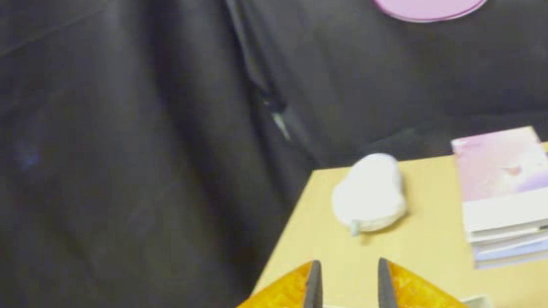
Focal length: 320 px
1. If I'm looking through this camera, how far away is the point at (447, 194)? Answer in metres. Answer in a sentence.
It's roughly 0.581 m from the lens.
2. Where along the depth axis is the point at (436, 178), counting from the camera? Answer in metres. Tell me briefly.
0.635 m from the camera.
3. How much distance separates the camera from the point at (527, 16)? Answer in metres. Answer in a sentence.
The point at (527, 16) sits about 0.496 m away.
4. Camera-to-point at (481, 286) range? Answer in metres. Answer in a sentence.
That's 0.387 m.
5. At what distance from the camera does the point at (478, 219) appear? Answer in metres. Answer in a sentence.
The camera is 0.389 m from the point at (478, 219).
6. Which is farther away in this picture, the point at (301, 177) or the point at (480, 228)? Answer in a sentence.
I'd go with the point at (301, 177).
